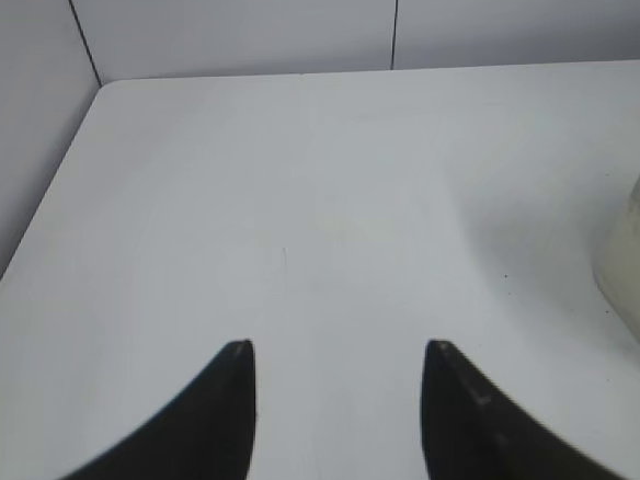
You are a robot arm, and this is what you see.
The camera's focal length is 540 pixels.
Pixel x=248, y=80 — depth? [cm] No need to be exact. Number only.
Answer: 70
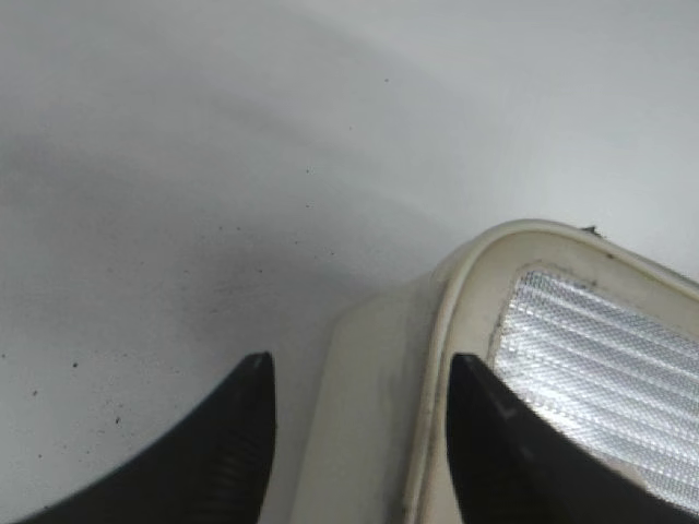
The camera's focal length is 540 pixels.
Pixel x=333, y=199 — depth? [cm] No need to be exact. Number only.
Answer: 29
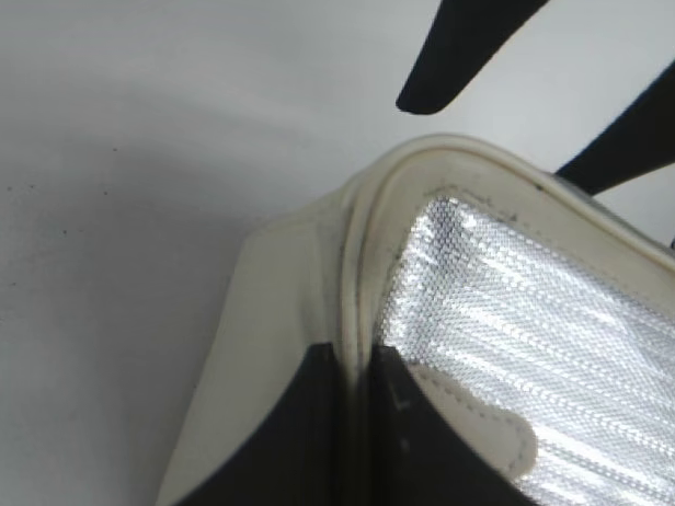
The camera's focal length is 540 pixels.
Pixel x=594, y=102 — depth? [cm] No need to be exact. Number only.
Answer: 31
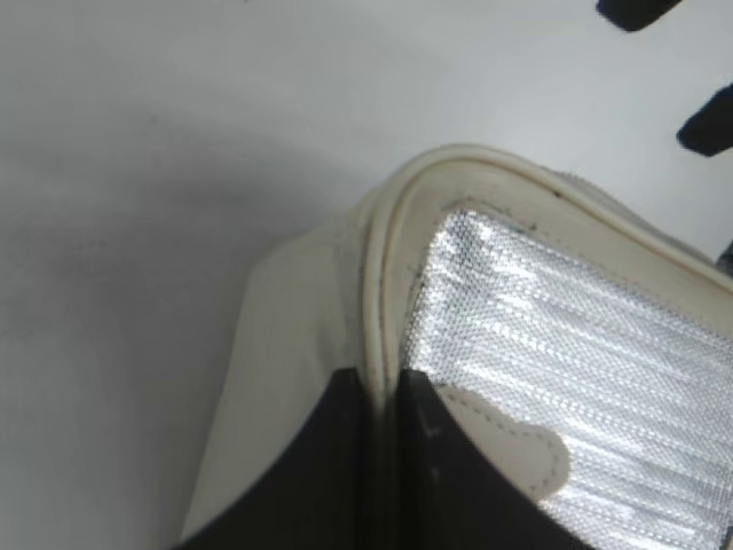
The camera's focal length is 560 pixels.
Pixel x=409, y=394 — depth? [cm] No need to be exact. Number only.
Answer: 10
